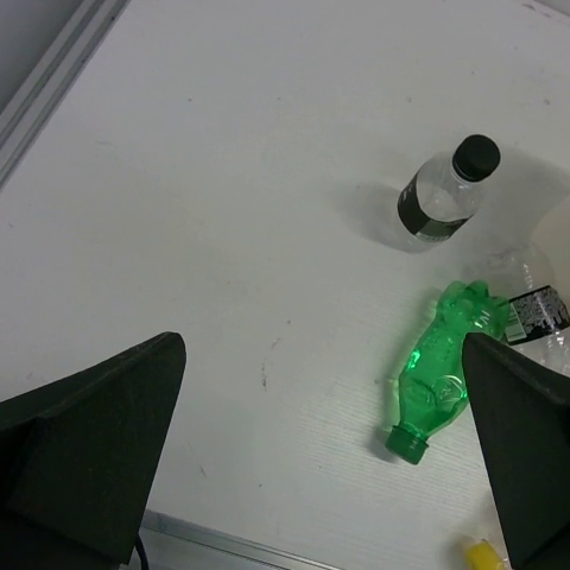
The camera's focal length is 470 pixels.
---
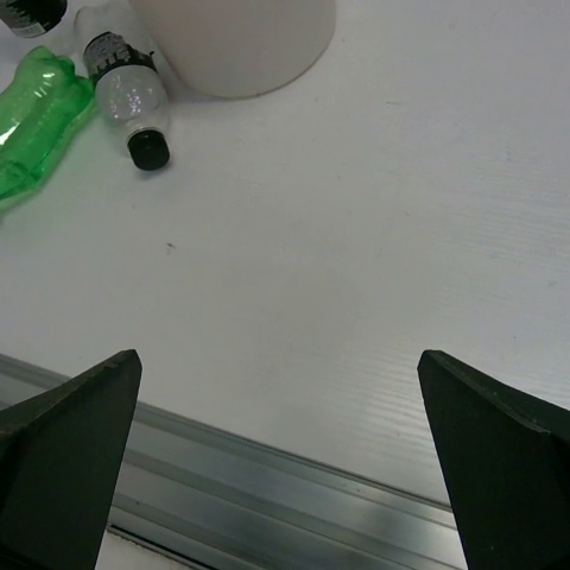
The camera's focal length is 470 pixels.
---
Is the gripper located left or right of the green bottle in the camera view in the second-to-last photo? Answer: left
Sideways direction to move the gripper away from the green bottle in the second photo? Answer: right
